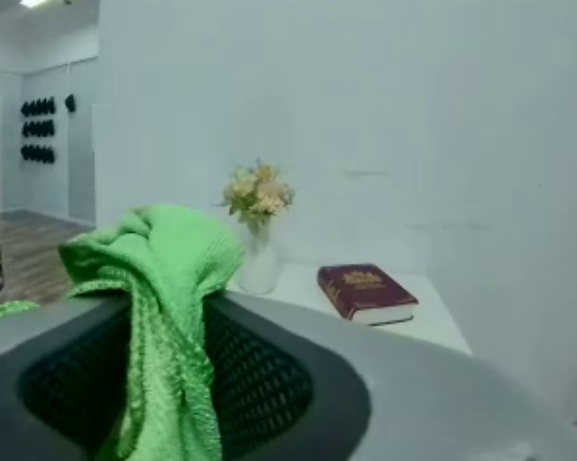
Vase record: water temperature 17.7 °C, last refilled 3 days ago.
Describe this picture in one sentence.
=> A bright green cloth hangs in front of the camera over a grey and black gripper, with a vase of flowers and a dark red book on a white table against a plain wall behind it.
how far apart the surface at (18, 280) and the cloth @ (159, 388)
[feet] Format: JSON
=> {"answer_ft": 9}
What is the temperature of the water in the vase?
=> 17.7 °C
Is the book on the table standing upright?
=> No, the book is lying flat.
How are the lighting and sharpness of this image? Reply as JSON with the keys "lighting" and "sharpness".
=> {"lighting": "bright and even", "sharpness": "slightly soft"}
